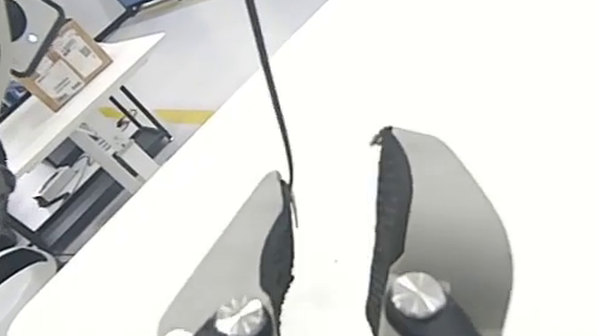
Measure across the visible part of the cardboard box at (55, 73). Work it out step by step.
Physical size ≈ 25.2 cm
Opposite edges: (33, 96), (92, 37)
Size in pixels = sqrt((92 - 33)^2 + (96 - 37)^2) = 83 px
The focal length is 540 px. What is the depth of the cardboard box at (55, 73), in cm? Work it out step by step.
Depth = focal length * physical size / size in pixels = 540 * 25.2 / 83 = 164.0 cm
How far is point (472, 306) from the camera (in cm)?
9.2
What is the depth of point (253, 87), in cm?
59.1
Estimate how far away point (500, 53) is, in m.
0.39
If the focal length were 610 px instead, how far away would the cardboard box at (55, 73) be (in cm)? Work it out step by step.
Depth = focal length * physical size / size in pixels = 610 * 25.2 / 83 = 185.2 cm
